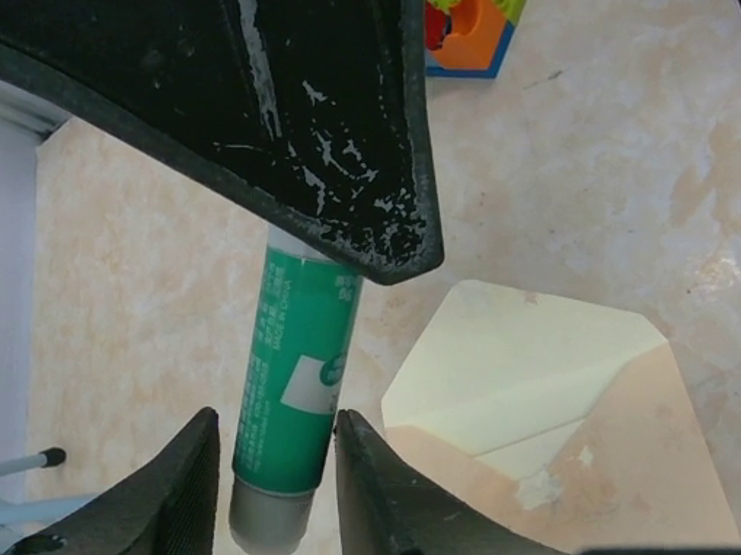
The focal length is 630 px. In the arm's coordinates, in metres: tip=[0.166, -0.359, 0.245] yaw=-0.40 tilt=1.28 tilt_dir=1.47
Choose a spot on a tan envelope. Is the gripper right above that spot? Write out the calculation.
Tan envelope: at (539, 417)
Where the gripper would land: (604, 478)
Offset right in the picture ≈ -0.028 m
Offset up in the picture ≈ 0.033 m
Picture right, in the arm's axes = (cos(yaw), sin(yaw)) = (cos(-0.40), sin(-0.40)) = (0.921, -0.389)
Picture up, in the arm's axes = (-sin(yaw), cos(yaw)) = (0.389, 0.921)
Move = offset right × picture right + offset up × picture up = -0.028 × (0.921, -0.389) + 0.033 × (0.389, 0.921) = (-0.013, 0.041) m
Target = tip + move = (0.166, -0.359) + (-0.013, 0.041) = (0.153, -0.318) m
Length of the move = √((-0.013)² + 0.041²) = 0.043 m
Lined up (within 0.02 m)? 0.043 ≥ 0.02, so no
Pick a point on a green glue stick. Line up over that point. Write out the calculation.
Green glue stick: at (307, 287)
Where the gripper would land: (604, 478)
Offset right in the picture ≈ 0.034 m (measured parallel to the ground, though from here the point appears left of the landing spot)
Offset up in the picture ≈ 0.018 m
Picture right, in the arm's axes = (cos(yaw), sin(yaw)) = (cos(-0.40), sin(-0.40)) = (0.921, -0.389)
Picture up, in the arm's axes = (-sin(yaw), cos(yaw)) = (0.389, 0.921)
Move = offset right × picture right + offset up × picture up = 0.034 × (0.921, -0.389) + 0.018 × (0.389, 0.921) = (0.038, 0.003) m
Target = tip + move = (0.166, -0.359) + (0.038, 0.003) = (0.204, -0.356) m
Length of the move = √(0.038² + 0.003²) = 0.038 m
Lined up before moving (within 0.02 m)? 0.038 ≥ 0.02, so no
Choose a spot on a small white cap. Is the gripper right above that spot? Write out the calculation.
Small white cap: at (270, 516)
Where the gripper would land: (604, 478)
Offset right in the picture ≈ 0.010 m (measured parallel to the ground, though from here the point appears left of the landing spot)
Offset up in the picture ≈ -0.021 m
Picture right, in the arm's axes = (cos(yaw), sin(yaw)) = (cos(-0.40), sin(-0.40)) = (0.921, -0.389)
Picture up, in the arm's axes = (-sin(yaw), cos(yaw)) = (0.389, 0.921)
Move = offset right × picture right + offset up × picture up = 0.010 × (0.921, -0.389) + (-0.021) × (0.389, 0.921) = (0.001, -0.023) m
Target = tip + move = (0.166, -0.359) + (0.001, -0.023) = (0.167, -0.382) m
Length of the move = √(0.001² + (-0.023)²) = 0.023 m
Lined up (within 0.02 m)? 0.023 ≥ 0.02, so no
